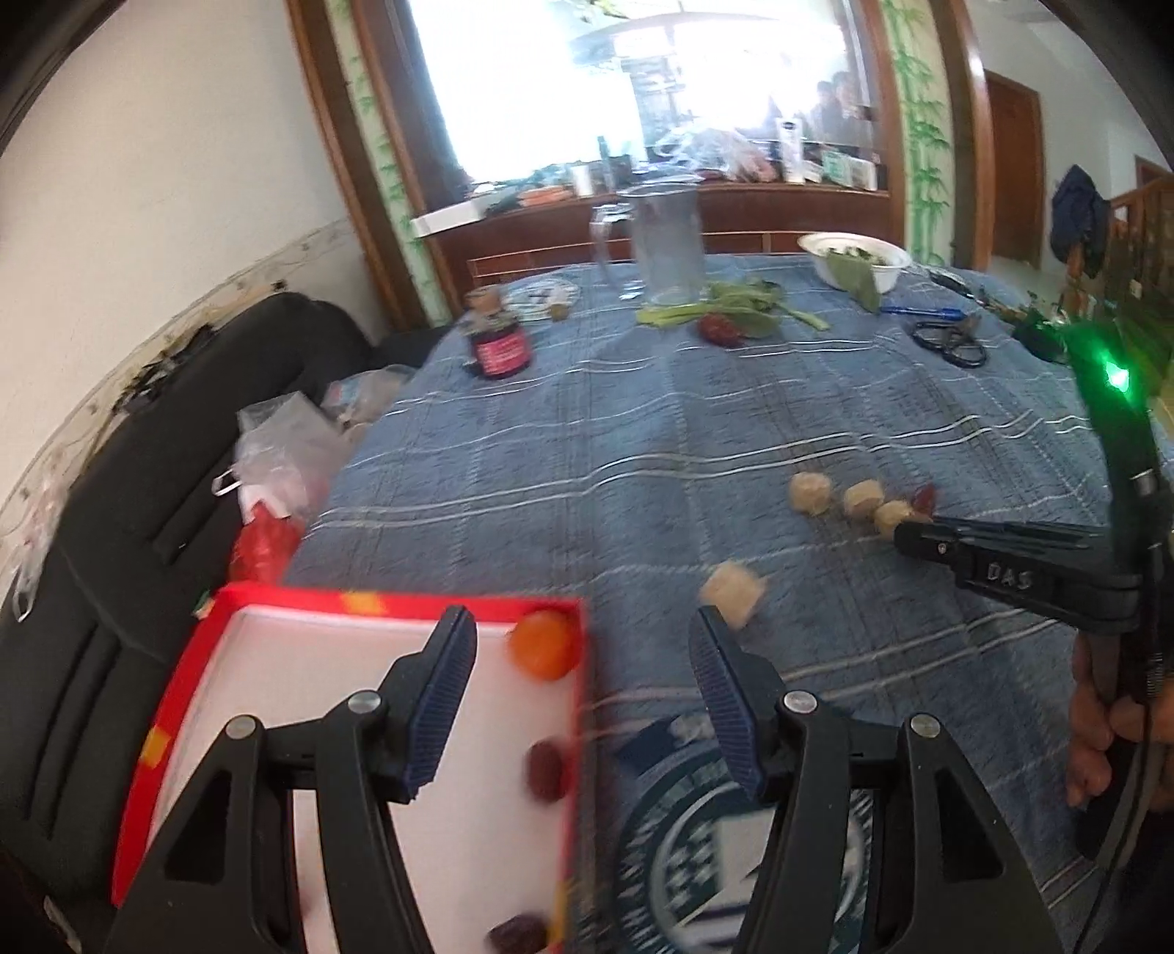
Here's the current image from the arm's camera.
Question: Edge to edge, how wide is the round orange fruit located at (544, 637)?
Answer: 2.8 centimetres.

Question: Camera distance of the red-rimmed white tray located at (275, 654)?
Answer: 22.5 centimetres.

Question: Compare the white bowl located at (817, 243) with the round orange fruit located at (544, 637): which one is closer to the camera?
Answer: The round orange fruit.

